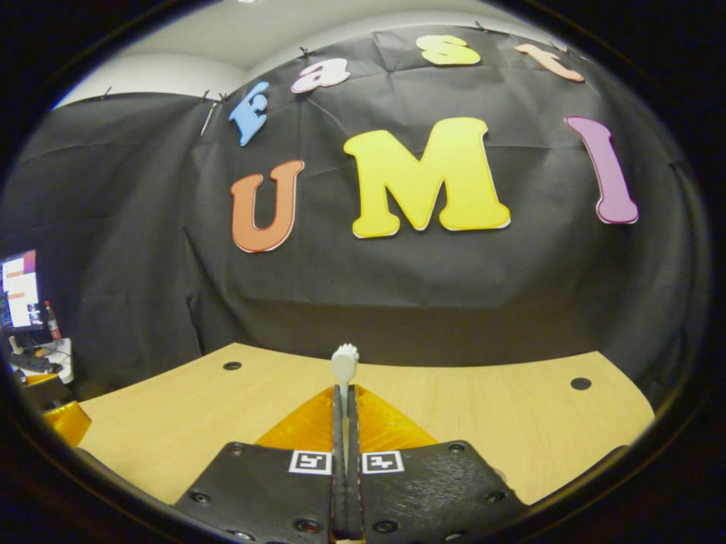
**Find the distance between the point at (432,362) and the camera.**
532 mm.

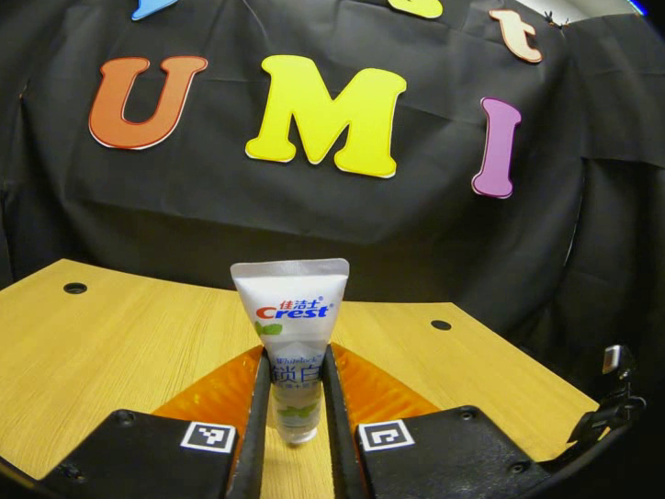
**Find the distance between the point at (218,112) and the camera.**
542 mm.

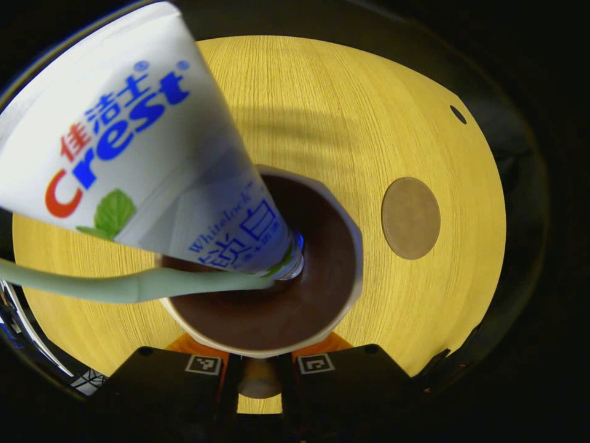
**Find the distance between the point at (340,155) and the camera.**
268 mm.

